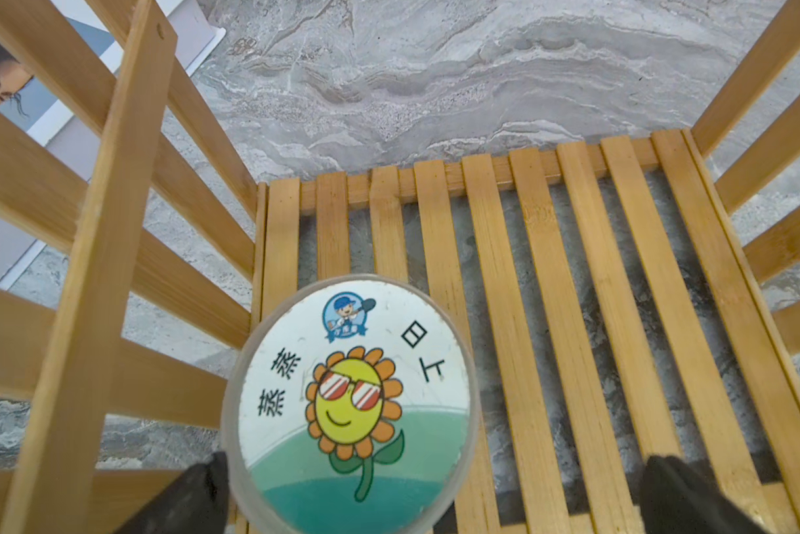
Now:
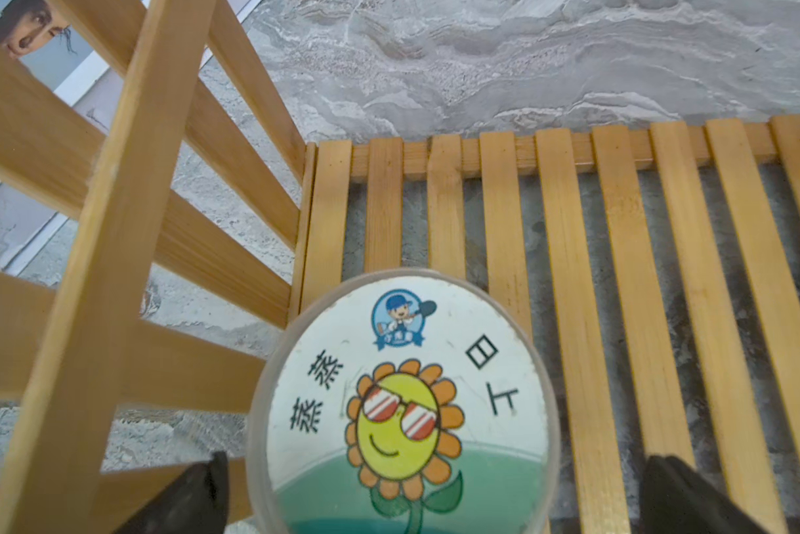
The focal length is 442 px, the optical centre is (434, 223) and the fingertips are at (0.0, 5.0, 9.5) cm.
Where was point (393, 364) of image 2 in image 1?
[342, 352]
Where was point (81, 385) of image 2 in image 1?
[80, 387]
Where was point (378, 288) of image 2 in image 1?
[327, 292]
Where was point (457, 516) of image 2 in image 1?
[400, 465]
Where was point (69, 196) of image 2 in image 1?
[64, 233]
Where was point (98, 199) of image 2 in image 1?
[87, 234]
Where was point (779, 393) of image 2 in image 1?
[675, 359]
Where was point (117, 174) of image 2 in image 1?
[101, 213]
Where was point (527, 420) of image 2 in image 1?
[452, 382]
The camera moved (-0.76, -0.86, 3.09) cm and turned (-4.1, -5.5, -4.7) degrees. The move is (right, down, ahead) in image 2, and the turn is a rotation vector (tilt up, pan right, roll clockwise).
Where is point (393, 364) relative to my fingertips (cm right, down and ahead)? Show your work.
Same point in image 1: (342, 352)
Lens distortion: small
With the camera's turn undone = (342, 352) rotated by (4.1, 5.5, 4.7) degrees = (378, 311)
Shift in y = 311 - 364 = -53 px
Pixels from centre = 311 - 223 = 88 px
Depth = (focal length × move down - pixels from centre × move ahead) / shift = (442 × (-0.86) - 88 × 3.09) / (-53) = (-380.12 - 271.92) / (-53) = -652.04 / (-53) = 12.3 cm
Right of the camera ≈ -1.1 cm
Down from the camera ≈ 3.7 cm
From the fingertips = (right, down, depth) - fingertips = (-1.1, 3.7, 12.3) - (0.0, 5.0, 9.5) = (-1.1, -1.3, 2.8) cm
Between the fingers? no
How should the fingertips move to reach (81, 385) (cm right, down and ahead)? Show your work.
Same point in image 1: (80, 387)
Lens distortion: small
With the camera's turn undone = (80, 387) rotated by (4.1, 5.5, 4.7) degrees = (141, 317)
Shift in y = 317 - 385 = -68 px
Pixels from centre = 317 - 223 = 94 px
Depth = (focal length × move down - pixels from centre × move ahead) / shift = (442 × (-0.86) - 94 × 3.09) / (-68) = (-380.12 - 290.46) / (-68) = -670.58 / (-68) = 9.9 cm
Right of the camera ≈ -7.9 cm
Down from the camera ≈ 3.4 cm
From the fingertips = (right, down, depth) - fingertips = (-7.9, 3.4, 9.9) - (0.0, 5.0, 9.5) = (-7.9, -1.6, 0.4) cm
Between the fingers? no
